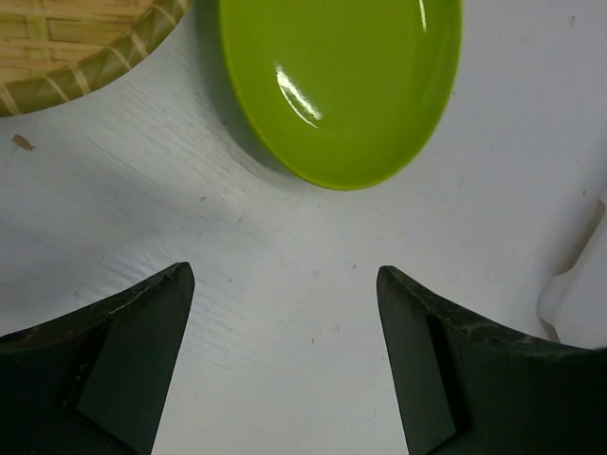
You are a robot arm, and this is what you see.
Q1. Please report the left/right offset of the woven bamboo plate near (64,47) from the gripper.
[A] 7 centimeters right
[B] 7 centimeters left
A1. B

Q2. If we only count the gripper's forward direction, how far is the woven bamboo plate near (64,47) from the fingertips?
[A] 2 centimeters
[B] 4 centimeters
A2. B

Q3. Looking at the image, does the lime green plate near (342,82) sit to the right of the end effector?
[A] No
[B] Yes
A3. B

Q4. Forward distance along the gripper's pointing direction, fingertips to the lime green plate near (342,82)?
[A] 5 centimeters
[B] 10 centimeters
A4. B

